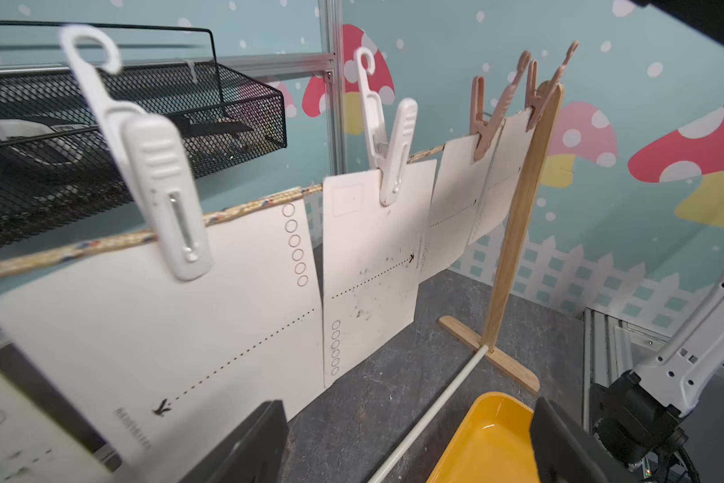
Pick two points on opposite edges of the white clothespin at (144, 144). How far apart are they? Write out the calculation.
Actual size: about 1.9 cm
Edge pixels: (114, 159), (177, 129)
Size in pixels = sqrt((177 - 114)^2 + (159 - 129)^2) = 70 px
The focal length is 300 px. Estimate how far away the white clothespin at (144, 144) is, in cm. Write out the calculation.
Depth = focal length * actual size / size in pixels = 300 * 1.9 / 70 = 8.1 cm
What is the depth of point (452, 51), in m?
0.615
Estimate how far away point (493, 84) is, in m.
0.607
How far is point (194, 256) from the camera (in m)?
0.106
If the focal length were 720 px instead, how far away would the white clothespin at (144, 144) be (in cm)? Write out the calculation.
Depth = focal length * actual size / size in pixels = 720 * 1.9 / 70 = 19.5 cm
